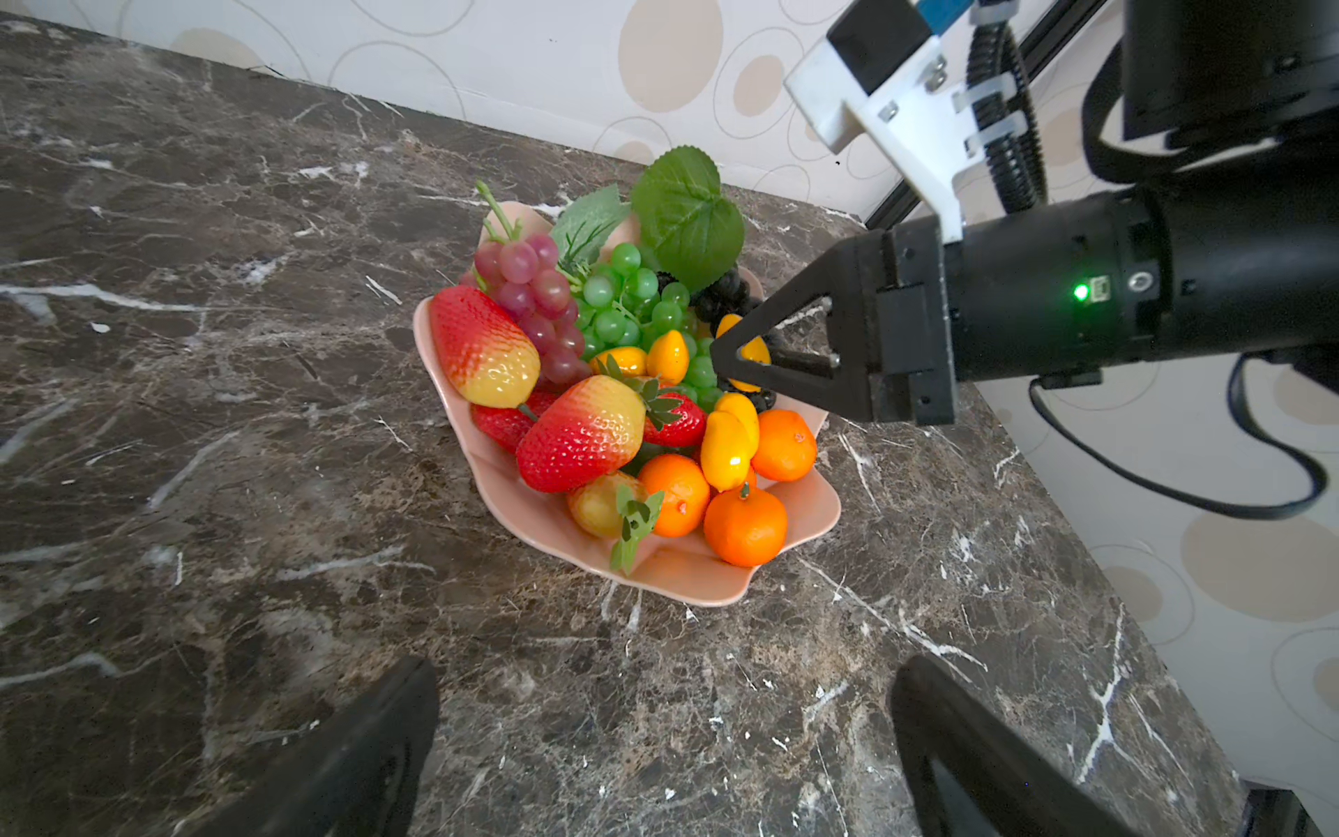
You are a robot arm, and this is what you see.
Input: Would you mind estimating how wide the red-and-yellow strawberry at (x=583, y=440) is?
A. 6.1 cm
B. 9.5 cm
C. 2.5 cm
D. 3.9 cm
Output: D
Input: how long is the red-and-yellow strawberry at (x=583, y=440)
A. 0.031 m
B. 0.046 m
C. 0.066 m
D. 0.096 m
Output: C
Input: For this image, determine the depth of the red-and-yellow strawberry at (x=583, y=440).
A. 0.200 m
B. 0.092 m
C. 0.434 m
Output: A
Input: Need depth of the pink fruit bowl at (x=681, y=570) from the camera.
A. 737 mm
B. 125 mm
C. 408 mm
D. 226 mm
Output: D
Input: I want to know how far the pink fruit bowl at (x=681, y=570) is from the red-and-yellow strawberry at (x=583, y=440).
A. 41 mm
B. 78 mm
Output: B
